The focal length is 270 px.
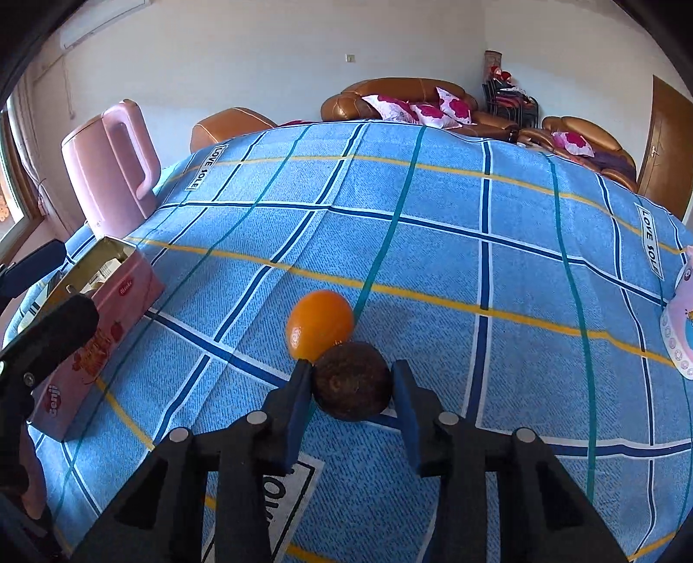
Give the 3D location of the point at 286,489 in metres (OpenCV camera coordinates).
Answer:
(-0.029, 0.087, 0.096)

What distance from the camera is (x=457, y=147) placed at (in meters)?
0.235

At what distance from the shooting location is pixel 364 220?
22.1 cm

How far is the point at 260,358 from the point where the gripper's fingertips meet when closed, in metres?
0.055

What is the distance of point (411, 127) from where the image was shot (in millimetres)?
263

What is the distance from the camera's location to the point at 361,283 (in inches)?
6.98

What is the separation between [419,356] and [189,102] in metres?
2.381

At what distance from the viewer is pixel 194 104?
1403 mm

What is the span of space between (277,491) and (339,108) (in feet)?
8.039

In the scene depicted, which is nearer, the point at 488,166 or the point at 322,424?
the point at 322,424

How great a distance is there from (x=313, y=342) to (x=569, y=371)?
0.149 m

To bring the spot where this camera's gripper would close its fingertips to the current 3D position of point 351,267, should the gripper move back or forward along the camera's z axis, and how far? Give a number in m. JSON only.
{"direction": "forward", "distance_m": 0.057}

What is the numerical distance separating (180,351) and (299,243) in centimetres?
12.6

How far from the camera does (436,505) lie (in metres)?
0.084

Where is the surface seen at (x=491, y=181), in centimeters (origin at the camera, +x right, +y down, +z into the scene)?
(13.9, -11.5, 21.7)

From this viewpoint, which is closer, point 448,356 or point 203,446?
point 203,446

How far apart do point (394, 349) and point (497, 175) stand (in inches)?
8.18

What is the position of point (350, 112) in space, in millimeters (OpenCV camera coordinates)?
(3, -1556, 1835)

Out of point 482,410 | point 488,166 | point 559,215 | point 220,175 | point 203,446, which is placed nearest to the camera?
point 203,446

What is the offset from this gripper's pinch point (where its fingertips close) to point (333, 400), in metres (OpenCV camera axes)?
(-0.008, 0.007, -0.022)

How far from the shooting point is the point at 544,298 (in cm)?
15.0

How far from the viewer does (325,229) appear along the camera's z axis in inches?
8.64

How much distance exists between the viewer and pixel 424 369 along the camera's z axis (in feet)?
0.434

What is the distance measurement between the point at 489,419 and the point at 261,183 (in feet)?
1.028

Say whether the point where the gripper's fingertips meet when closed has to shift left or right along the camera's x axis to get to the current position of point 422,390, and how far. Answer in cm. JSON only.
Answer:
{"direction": "right", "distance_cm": 2.6}

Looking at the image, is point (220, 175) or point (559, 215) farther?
point (220, 175)

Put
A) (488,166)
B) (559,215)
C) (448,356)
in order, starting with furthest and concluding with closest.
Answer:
1. (488,166)
2. (559,215)
3. (448,356)
